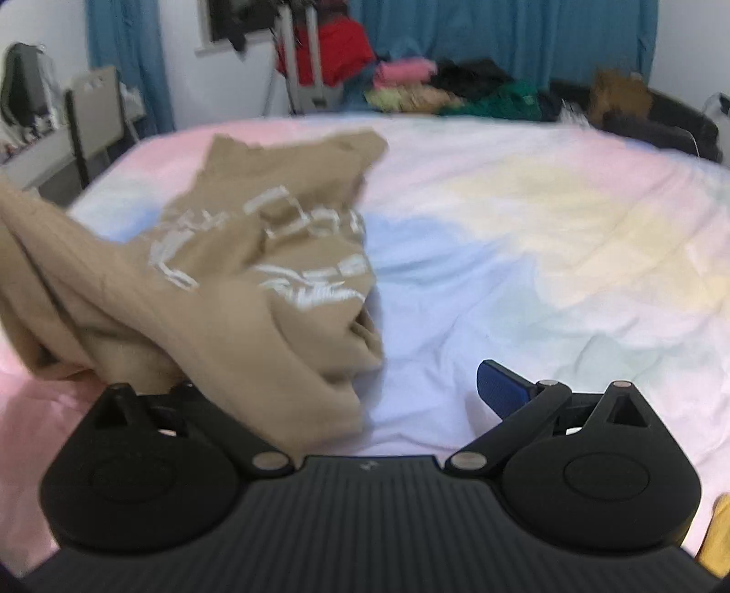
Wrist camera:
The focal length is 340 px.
[request] How far is the spot at pixel (376, 189) from me, looking through this camera (inches)?
[reply] approx. 14 in
[request] Work out which of the spot at pixel (215, 166) and the spot at pixel (117, 101) is closer to the camera.
[reply] the spot at pixel (215, 166)
[request] In this picture, how far from the camera is the spot at pixel (305, 65) (inches)?
[reply] approx. 43 in
